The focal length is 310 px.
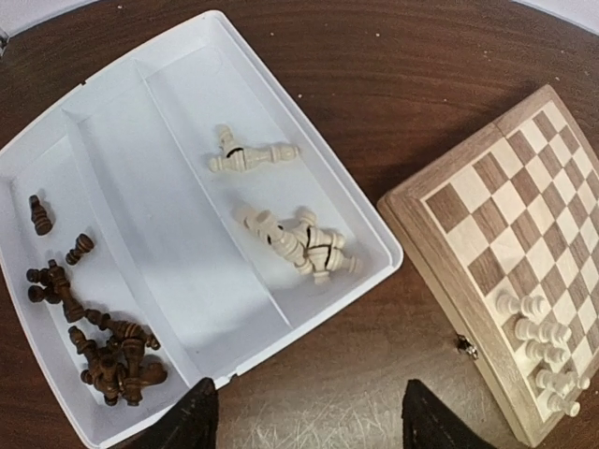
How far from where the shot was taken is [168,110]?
0.805 feet

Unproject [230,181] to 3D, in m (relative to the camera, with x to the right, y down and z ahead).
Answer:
(-0.061, -0.041, 0.239)

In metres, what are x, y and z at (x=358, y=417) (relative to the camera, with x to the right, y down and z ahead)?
(0.040, 0.146, 0.220)

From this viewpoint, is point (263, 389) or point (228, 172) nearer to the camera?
point (263, 389)

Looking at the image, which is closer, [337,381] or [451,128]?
[337,381]

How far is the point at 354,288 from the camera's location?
201 millimetres

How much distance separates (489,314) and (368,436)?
0.454 ft

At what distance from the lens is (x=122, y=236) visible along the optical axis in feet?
0.733

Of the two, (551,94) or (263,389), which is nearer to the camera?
(263,389)

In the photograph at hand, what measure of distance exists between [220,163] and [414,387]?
0.676ft

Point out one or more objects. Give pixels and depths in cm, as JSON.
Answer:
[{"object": "white tray", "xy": [169, 104], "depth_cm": 24.6}]

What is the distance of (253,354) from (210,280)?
0.069m

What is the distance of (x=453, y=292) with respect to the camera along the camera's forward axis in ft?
0.720

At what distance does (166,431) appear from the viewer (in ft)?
0.198

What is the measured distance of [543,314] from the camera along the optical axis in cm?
22.4

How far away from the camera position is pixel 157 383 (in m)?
0.198

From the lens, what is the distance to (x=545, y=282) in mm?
228

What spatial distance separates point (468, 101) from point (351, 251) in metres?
0.208
